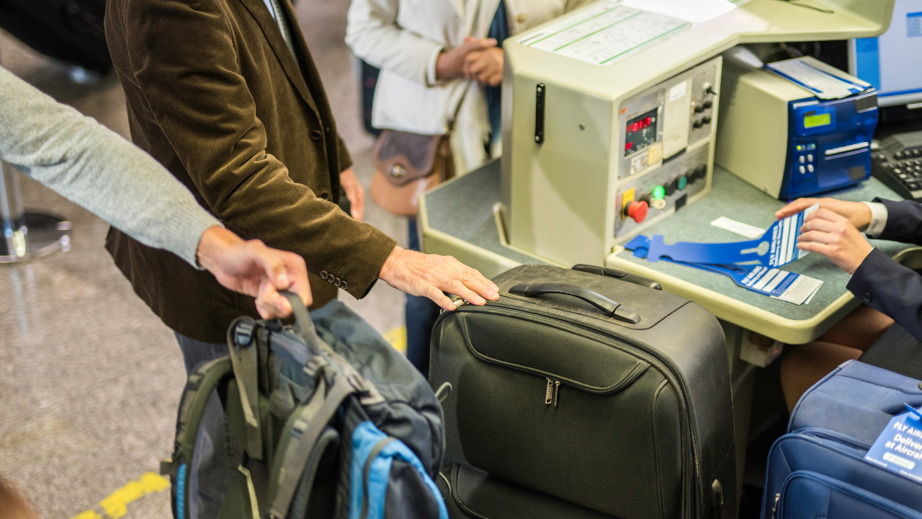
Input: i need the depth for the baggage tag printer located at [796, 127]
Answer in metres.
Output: ~2.02 meters
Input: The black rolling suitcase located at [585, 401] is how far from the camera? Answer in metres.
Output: ~1.62 meters
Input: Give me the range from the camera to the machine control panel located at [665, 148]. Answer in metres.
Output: ~1.97 meters
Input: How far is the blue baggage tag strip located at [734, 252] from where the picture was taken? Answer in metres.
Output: ~1.89 meters
